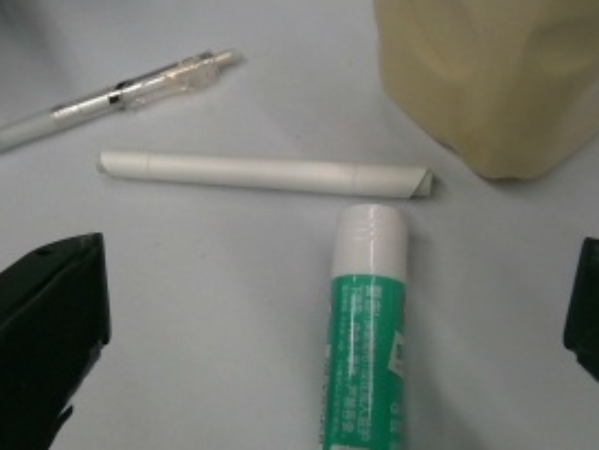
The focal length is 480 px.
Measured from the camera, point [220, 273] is 19.0 cm away.
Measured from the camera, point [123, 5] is 26.7 cm away.
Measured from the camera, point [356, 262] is 15.6 cm away.
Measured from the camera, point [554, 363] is 15.5 cm away.
